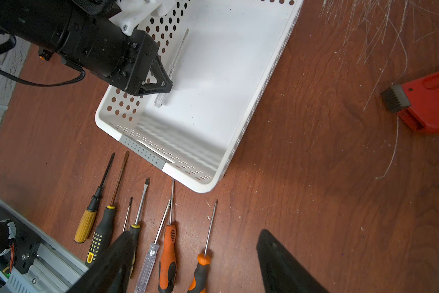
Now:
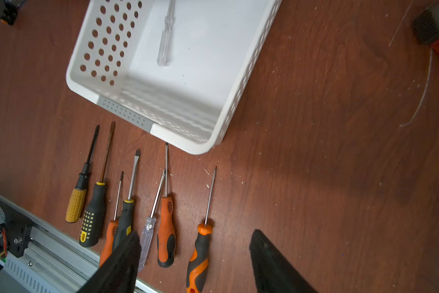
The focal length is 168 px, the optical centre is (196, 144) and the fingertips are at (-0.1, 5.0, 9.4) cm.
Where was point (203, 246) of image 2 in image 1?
[201, 276]
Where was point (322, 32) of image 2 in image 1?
[309, 93]
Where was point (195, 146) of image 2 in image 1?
[200, 186]
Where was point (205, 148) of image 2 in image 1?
[208, 188]
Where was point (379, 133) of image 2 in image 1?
[358, 183]
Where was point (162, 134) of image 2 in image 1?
[172, 172]
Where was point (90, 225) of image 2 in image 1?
[97, 247]
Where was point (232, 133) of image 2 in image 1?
[232, 171]
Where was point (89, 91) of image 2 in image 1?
[113, 129]
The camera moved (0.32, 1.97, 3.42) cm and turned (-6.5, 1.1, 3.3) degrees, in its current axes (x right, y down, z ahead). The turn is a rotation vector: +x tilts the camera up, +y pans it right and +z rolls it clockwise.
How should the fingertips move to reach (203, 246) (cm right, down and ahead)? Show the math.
Same point in image 1: (201, 276)
Lens distortion: small
Without the rotation = (201, 276) rotated by (6.5, -1.1, -3.3) degrees = (204, 247)
Disparity in x = 204 − 203 = 1 px, too small to triangulate
Depth ≈ 21.4 cm
Right of the camera ≈ 0.9 cm
Down from the camera ≈ 12.2 cm
Offset = (right, down, depth) − fingertips = (0.9, 12.2, 21.4) − (-0.1, 5.0, 9.4) = (1.0, 7.2, 12.0) cm
Between the fingers? no
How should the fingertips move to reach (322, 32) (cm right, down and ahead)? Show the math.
Same point in image 1: (309, 93)
Lens distortion: small, but non-square pixels can throw off triangulation
Depth ≈ 19.5 cm
Right of the camera ≈ 14.8 cm
Down from the camera ≈ -12.1 cm
Offset = (right, down, depth) − fingertips = (14.8, -12.1, 19.5) − (-0.1, 5.0, 9.4) = (14.9, -17.1, 10.1) cm
Between the fingers? no
